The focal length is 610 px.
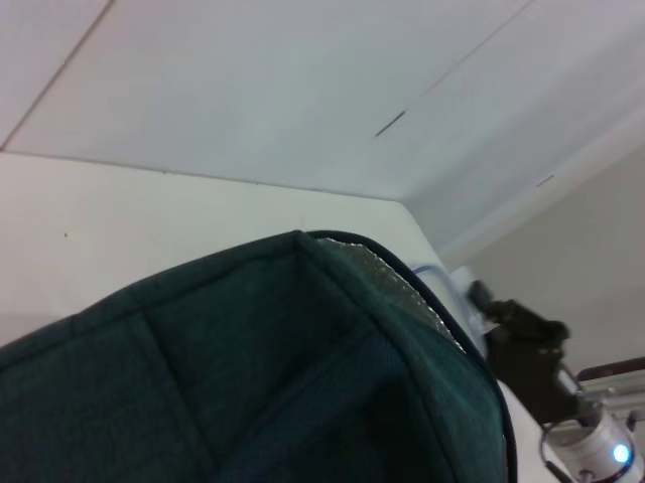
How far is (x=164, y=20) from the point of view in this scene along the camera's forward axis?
37.9cm

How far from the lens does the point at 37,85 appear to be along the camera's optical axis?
0.376m

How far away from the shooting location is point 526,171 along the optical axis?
1109 millimetres

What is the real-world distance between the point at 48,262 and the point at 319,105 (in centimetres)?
27.7

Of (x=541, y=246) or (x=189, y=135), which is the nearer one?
(x=189, y=135)

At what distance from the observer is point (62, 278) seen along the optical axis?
38.7 centimetres

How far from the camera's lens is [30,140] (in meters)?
0.416

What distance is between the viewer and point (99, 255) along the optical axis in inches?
16.58

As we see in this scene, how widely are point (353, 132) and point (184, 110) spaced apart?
220mm

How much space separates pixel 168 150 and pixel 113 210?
0.254 feet

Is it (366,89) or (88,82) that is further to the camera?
(366,89)

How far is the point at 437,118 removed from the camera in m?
0.713

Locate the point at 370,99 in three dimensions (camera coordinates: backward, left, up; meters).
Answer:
(-0.593, -0.052, 0.141)

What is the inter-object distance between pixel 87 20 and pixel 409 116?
395mm

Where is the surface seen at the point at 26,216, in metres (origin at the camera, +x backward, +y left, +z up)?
(-0.394, 0.184, 0.018)

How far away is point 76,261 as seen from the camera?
403 mm

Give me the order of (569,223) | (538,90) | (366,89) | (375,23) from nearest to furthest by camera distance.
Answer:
(375,23) → (366,89) → (538,90) → (569,223)

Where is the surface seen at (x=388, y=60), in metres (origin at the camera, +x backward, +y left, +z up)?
(-0.544, -0.063, 0.163)

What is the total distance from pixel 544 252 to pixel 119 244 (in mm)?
1222

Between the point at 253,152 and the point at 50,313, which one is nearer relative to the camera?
the point at 50,313

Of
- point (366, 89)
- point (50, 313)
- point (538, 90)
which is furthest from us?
point (538, 90)

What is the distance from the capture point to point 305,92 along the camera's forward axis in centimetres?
52.6

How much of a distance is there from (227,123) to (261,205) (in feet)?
0.418
